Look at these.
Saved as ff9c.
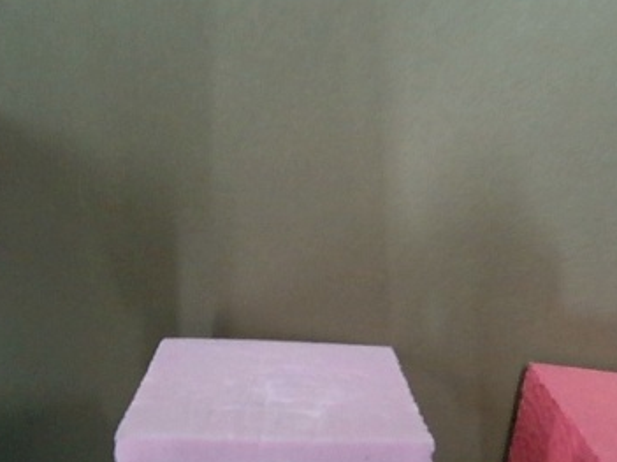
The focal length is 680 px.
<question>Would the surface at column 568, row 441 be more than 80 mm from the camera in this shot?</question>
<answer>Yes.</answer>
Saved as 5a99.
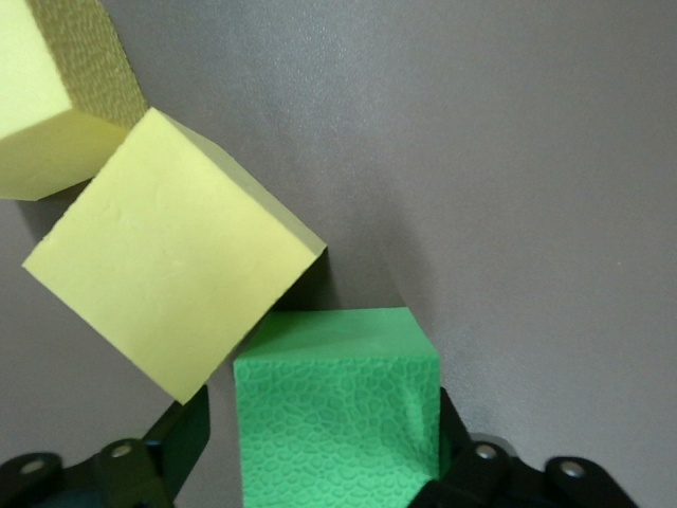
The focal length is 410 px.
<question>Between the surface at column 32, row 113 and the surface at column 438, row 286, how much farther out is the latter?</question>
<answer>About 65 mm.</answer>
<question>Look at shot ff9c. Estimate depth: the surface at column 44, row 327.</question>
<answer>About 202 mm.</answer>
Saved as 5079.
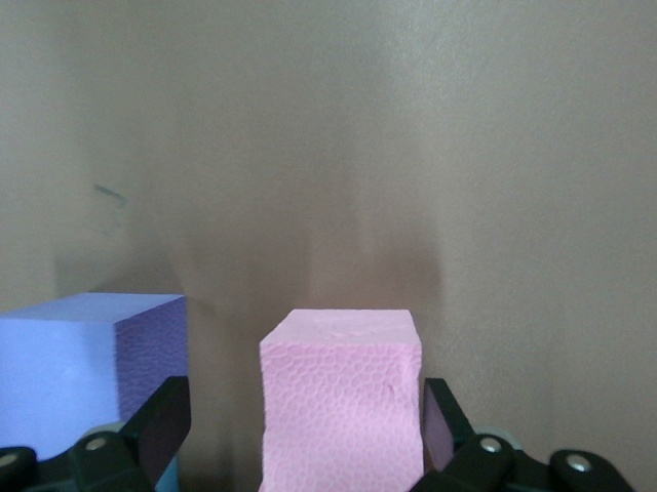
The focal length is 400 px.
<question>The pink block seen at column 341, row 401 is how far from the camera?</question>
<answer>About 141 mm.</answer>
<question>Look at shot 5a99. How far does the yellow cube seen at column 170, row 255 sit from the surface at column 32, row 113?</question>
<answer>About 54 mm.</answer>
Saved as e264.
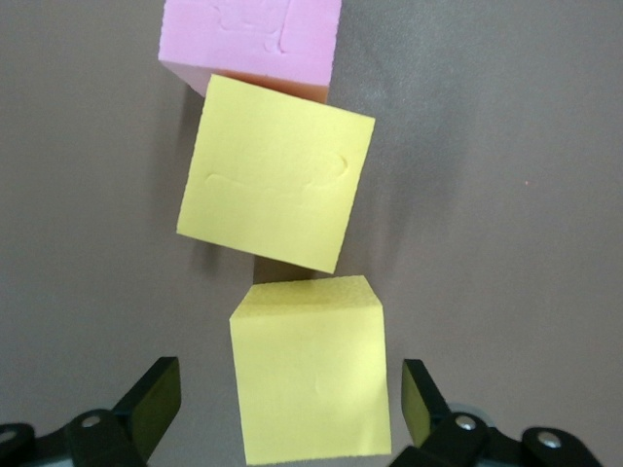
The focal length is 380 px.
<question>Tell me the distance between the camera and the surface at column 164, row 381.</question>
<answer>About 137 mm.</answer>
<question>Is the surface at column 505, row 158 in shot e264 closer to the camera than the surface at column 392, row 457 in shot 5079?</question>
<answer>No.</answer>
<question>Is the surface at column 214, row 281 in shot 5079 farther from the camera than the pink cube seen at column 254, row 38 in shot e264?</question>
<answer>Yes.</answer>
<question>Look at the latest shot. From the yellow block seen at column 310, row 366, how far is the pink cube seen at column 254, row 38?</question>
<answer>About 124 mm.</answer>
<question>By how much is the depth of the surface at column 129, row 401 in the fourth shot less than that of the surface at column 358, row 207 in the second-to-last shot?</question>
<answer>83 mm.</answer>
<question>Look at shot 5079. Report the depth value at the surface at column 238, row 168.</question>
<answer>About 206 mm.</answer>
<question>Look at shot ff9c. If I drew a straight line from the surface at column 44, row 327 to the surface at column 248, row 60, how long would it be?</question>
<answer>About 96 mm.</answer>
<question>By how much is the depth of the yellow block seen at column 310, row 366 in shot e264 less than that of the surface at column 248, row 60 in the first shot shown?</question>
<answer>35 mm.</answer>
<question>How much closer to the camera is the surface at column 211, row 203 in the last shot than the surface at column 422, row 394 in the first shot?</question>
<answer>50 mm.</answer>
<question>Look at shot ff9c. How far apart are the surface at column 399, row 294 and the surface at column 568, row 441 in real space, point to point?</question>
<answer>About 60 mm.</answer>
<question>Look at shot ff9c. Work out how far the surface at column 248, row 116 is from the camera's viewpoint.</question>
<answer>About 186 mm.</answer>
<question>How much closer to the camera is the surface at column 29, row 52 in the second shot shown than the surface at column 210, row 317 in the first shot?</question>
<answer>84 mm.</answer>
